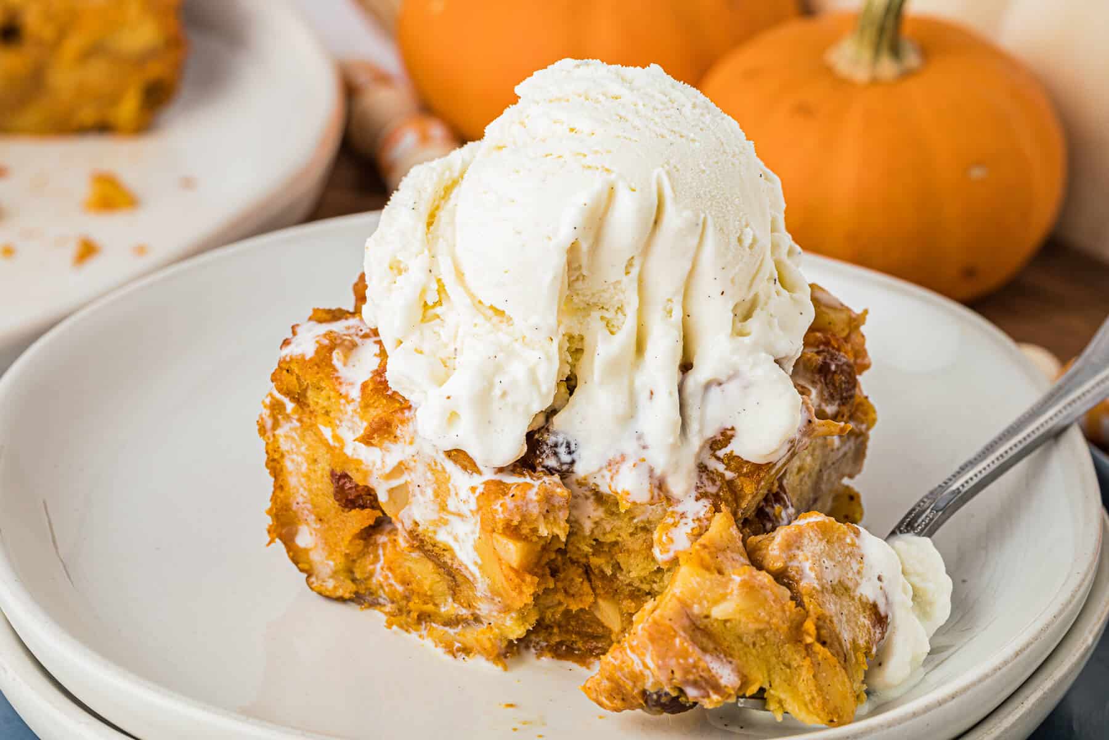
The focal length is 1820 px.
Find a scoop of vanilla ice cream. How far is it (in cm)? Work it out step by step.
Pixel: (593, 280)
Endpoints: (367, 256), (809, 303)
Span in the image = √((809 - 367)² + (303 - 256)²) = 444 px
Physical span ≈ 6.8 cm
Distance from the camera = focal length × physical span / span in the image = 1820 × 6.8 / 444 = 27.9 cm
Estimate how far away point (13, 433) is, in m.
0.31
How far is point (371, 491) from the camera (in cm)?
30.0
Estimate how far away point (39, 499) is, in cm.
30.9
